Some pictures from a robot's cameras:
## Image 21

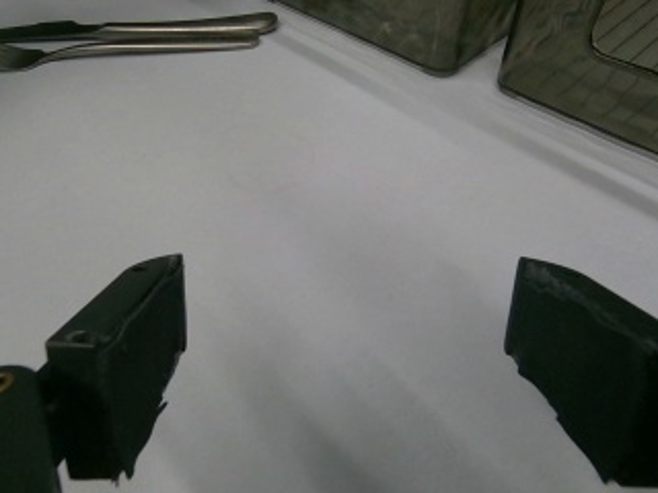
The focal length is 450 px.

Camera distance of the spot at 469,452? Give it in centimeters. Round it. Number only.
12
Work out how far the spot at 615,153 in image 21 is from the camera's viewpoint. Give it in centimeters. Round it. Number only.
19
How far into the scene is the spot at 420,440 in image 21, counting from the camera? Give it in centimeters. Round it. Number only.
12
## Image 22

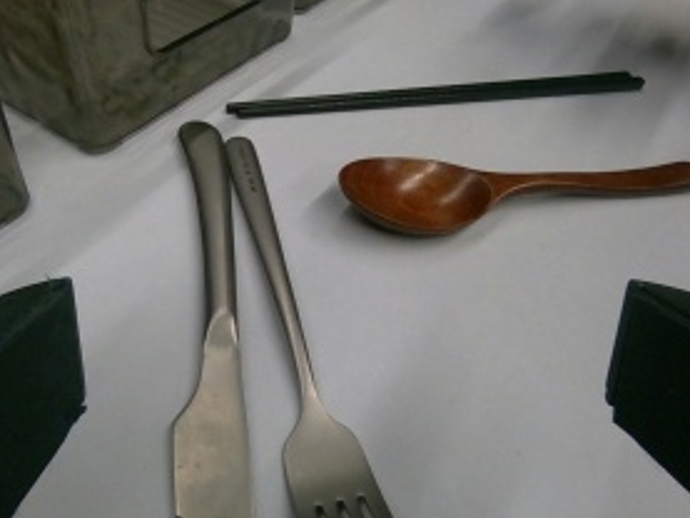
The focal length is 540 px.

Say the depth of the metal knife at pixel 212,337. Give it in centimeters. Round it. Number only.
17
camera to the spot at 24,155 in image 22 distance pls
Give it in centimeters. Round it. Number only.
21
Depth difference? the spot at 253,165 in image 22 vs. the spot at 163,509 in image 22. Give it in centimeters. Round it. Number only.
9
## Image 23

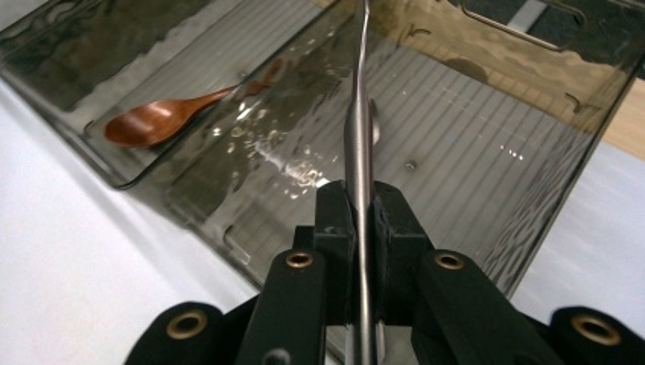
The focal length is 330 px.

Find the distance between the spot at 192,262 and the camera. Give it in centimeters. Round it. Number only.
23
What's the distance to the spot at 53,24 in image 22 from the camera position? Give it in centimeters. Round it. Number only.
18
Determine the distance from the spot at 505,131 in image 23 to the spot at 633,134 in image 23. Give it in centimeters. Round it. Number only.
8
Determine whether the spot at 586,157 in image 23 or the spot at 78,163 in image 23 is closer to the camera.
spot at 586,157 in image 23
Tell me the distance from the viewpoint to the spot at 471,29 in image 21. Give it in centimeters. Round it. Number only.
22
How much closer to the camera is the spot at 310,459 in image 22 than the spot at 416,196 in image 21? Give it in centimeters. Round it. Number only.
3
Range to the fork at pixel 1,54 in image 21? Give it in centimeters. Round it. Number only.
26
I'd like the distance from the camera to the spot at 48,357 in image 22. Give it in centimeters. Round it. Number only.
7
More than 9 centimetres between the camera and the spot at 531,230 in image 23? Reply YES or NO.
YES
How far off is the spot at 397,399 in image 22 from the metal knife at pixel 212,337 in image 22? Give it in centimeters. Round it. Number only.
6
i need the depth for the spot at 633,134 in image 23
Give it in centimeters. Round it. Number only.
23
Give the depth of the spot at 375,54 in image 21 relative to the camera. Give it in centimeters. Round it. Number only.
24
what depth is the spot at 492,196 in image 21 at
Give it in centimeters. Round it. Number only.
18
